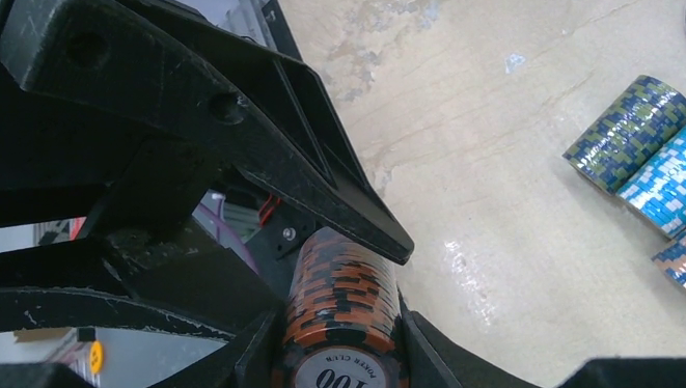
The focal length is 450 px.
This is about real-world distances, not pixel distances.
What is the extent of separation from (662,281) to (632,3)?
0.194 m

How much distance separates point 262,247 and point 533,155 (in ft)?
1.003

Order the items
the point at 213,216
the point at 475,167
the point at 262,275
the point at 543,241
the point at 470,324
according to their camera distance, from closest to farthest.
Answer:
1. the point at 543,241
2. the point at 470,324
3. the point at 475,167
4. the point at 262,275
5. the point at 213,216

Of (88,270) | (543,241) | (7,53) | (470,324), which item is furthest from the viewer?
(470,324)

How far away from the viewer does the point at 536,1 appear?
364mm

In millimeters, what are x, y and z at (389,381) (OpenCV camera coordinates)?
(13, 52, 123)

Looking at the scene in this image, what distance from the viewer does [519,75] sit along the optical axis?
359 millimetres

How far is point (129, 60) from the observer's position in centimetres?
9.4

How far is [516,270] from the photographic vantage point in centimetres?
32.8

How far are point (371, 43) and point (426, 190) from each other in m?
0.181

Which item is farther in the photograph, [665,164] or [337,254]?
[665,164]

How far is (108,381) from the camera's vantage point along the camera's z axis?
689 millimetres

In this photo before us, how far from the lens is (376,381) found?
123 mm

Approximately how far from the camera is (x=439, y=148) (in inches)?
15.50

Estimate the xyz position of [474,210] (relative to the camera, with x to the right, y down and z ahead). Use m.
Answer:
(0.106, 0.013, 0.360)

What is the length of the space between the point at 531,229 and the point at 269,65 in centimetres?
25.2

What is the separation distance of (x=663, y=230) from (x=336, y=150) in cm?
20.6

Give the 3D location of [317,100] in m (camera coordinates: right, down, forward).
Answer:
(-0.009, -0.034, 0.164)

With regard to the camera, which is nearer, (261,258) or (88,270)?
(88,270)

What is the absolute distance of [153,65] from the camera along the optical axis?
0.319ft

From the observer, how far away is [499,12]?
383 millimetres

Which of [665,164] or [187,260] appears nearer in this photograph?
[187,260]

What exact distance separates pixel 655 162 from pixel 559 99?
0.096 metres
